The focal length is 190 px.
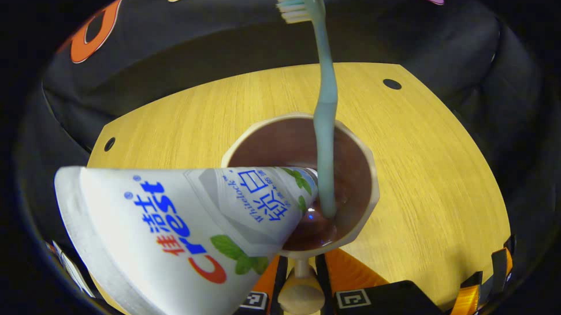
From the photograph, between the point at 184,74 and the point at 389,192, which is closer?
the point at 389,192

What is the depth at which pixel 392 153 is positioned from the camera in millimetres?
244

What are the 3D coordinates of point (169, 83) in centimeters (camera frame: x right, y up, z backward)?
(-38.7, 29.1, -50.2)

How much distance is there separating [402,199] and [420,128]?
16.4cm

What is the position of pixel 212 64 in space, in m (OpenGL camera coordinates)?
(-0.221, 0.334, -0.488)

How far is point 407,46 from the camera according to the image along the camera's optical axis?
0.391 meters

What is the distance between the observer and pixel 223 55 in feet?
1.535

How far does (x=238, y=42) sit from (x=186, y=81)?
0.732 feet

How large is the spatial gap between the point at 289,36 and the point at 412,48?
410 mm

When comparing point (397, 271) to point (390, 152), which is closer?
point (397, 271)

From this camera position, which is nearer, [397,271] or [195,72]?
[397,271]

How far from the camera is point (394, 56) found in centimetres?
43.8

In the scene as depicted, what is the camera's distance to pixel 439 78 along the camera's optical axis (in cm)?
48.2

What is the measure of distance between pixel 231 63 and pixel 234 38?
98 mm

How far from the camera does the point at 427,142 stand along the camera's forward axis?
0.243m

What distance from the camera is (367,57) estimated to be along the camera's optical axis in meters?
0.440

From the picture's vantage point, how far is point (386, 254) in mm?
167
